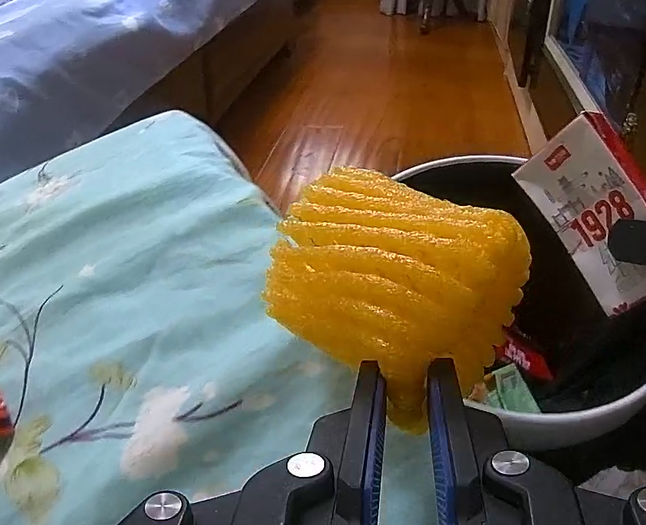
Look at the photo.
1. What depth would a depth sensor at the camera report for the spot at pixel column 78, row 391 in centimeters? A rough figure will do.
~18 cm.
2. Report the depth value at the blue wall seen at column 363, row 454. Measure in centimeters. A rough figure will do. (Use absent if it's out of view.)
absent
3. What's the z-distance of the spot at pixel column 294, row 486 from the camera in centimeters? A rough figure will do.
~7 cm.
